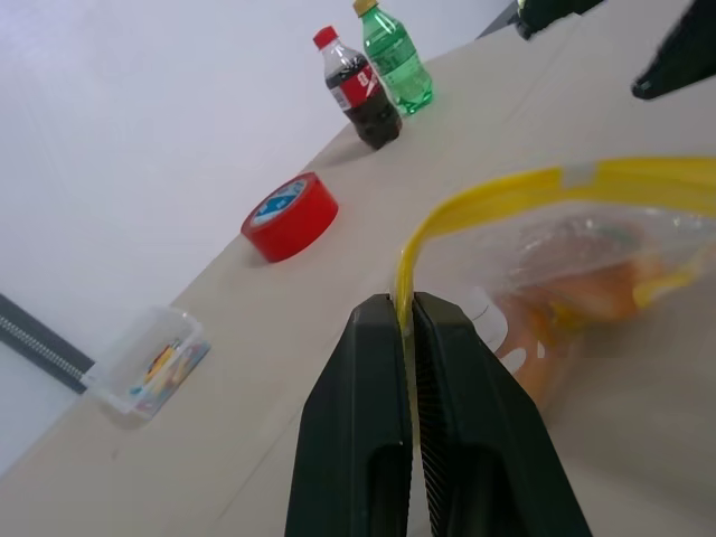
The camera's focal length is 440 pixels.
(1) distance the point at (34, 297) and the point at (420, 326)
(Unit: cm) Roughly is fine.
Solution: 74
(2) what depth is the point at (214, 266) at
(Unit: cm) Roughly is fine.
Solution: 61
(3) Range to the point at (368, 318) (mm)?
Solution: 79
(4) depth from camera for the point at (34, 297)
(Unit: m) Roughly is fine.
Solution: 0.64
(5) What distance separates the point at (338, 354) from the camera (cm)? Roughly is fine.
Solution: 7
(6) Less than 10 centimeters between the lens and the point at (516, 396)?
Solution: yes
